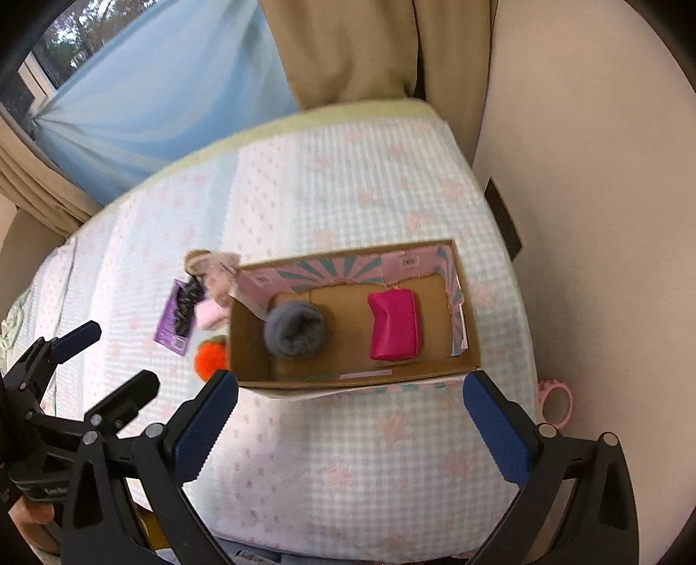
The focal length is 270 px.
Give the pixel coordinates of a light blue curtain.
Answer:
(174, 96)

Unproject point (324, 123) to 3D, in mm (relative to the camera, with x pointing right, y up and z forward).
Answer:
(-65, 461, 608)

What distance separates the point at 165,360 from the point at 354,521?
1.546 ft

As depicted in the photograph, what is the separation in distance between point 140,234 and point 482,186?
1.091m

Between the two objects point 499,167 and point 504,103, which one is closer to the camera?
point 504,103

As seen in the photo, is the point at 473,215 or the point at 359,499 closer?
the point at 359,499

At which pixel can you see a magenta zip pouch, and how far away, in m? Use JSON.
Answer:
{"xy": [394, 326], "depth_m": 0.356}

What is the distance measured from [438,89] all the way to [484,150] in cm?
23.8

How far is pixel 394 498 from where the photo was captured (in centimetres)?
30.6

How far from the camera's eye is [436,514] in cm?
28.2

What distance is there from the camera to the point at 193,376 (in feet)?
1.424

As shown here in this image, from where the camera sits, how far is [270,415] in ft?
1.269

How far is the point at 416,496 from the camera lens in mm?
301

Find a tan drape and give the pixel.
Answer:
(348, 48)

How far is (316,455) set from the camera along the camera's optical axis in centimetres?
35.2

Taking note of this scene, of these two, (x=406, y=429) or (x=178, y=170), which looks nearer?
(x=406, y=429)

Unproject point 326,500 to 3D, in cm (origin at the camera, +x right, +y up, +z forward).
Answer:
(-3.4, -31.4, 32.1)

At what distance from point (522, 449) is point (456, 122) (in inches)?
33.81

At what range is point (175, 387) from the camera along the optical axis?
43.3 cm

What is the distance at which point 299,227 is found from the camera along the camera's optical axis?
49.9 centimetres
